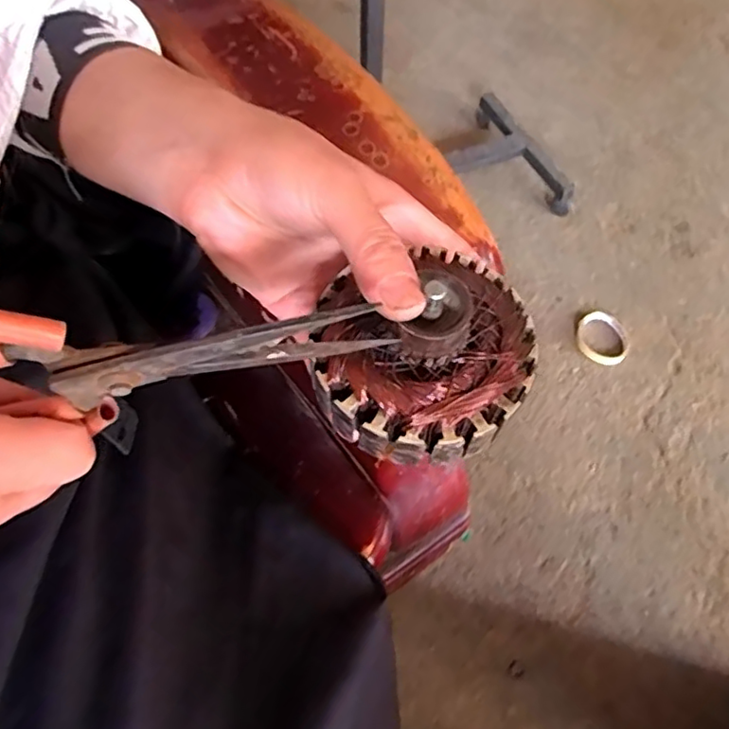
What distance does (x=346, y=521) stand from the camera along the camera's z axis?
480 mm

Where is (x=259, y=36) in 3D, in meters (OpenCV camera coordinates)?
(-0.062, -0.195, 0.366)

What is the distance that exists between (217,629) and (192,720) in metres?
0.057

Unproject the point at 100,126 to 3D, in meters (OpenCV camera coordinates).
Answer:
(-0.120, -0.108, 0.280)

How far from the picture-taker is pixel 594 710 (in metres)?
0.676

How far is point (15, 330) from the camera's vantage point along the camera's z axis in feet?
0.588

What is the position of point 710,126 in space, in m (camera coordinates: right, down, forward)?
(0.684, -0.471, 1.216)

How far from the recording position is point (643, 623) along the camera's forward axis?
0.728 m

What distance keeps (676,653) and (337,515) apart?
1.609ft

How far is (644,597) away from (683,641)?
59 mm

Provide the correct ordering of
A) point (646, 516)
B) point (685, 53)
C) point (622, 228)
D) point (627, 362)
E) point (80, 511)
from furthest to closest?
point (685, 53)
point (622, 228)
point (627, 362)
point (646, 516)
point (80, 511)

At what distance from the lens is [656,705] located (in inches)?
26.75

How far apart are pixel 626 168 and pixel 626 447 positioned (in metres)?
0.592

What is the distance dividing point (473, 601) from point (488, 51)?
1.164 m

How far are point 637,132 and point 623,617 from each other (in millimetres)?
909

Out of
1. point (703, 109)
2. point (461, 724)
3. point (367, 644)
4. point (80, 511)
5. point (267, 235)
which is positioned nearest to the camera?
point (267, 235)

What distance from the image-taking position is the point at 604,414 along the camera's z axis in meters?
0.889

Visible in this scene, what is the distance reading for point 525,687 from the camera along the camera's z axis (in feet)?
2.263

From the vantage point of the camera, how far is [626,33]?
145.7cm

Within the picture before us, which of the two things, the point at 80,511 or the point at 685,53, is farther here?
the point at 685,53

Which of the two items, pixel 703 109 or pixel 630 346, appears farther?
pixel 703 109

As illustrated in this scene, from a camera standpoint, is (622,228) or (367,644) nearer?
(367,644)

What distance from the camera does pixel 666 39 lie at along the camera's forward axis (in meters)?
1.450
